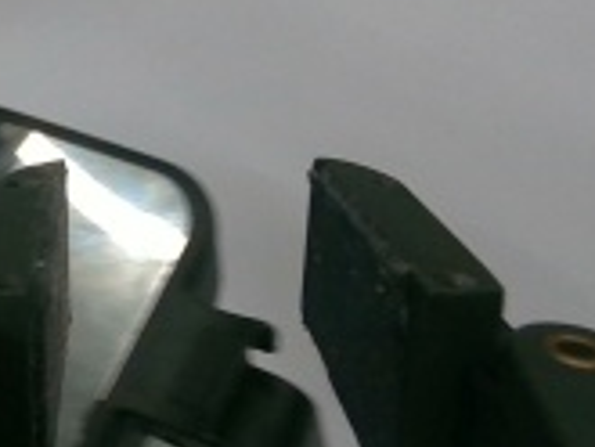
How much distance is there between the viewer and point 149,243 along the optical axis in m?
0.145

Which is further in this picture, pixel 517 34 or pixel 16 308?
pixel 517 34

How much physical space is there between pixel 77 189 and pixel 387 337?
86 mm

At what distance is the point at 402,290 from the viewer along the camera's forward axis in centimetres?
8.1

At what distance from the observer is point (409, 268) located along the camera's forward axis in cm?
8.2

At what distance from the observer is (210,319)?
13.8 centimetres

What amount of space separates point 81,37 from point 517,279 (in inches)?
6.99

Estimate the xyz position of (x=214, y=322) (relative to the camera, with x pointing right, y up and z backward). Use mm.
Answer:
(-15, -17, -138)

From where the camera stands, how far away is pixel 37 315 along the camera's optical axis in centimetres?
7.3

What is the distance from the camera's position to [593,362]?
0.077 meters

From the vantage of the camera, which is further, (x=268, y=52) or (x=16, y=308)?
(x=268, y=52)

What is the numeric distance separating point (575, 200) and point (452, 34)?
0.247 ft

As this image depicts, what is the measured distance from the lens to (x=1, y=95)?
0.279 m

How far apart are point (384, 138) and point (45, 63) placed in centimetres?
12.9

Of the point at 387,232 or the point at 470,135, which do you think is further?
the point at 470,135

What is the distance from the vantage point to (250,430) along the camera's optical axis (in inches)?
5.18

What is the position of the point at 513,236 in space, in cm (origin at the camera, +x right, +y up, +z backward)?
(6.0, -0.3, -24.3)

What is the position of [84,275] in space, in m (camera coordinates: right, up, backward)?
(-0.039, -0.010, -0.142)

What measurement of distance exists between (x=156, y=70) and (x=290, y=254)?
3.62 inches

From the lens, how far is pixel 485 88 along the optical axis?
0.274 m

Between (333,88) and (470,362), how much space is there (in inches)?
8.02
